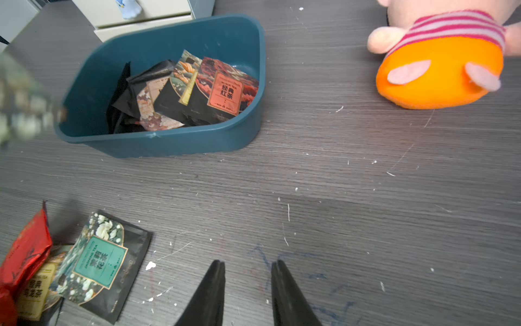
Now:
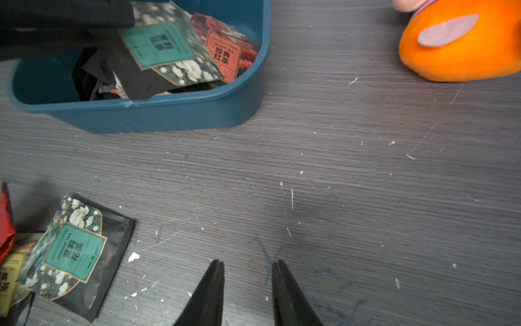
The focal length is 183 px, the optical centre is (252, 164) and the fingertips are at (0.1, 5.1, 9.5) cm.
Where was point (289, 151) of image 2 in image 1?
[285, 171]
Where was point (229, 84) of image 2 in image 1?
[234, 117]
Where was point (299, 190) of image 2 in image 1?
[295, 204]
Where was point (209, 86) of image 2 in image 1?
[216, 117]
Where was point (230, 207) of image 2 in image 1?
[234, 220]
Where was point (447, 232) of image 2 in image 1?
[425, 240]
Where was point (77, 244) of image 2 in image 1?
[102, 254]
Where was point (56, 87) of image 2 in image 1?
[90, 121]
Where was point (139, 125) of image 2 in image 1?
[157, 150]
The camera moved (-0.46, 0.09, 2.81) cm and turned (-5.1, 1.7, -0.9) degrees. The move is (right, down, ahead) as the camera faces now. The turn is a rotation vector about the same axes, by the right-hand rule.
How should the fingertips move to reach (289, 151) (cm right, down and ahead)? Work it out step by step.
Match in image 1: (285, 171)
Lens distortion: small, but non-square pixels can throw off triangulation
Estimated depth ≈ 17.6 cm
Right of the camera ≈ 3.5 cm
Down from the camera ≈ -1.1 cm
From the fingertips = (right, down, depth) - fingertips = (3.5, -1.1, 17.6) - (0.1, 5.1, 9.5) = (3.4, -6.2, 8.1) cm
Between the fingers? no
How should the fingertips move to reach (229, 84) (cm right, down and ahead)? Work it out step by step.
Match in image 1: (234, 117)
Lens distortion: small, but non-square pixels can throw off triangulation
Estimated depth ≈ 13.4 cm
Right of the camera ≈ -1.7 cm
Down from the camera ≈ -5.5 cm
From the fingertips = (right, down, depth) - fingertips = (-1.7, -5.5, 13.4) - (0.1, 5.1, 9.5) = (-1.8, -10.6, 3.9) cm
Between the fingers? no
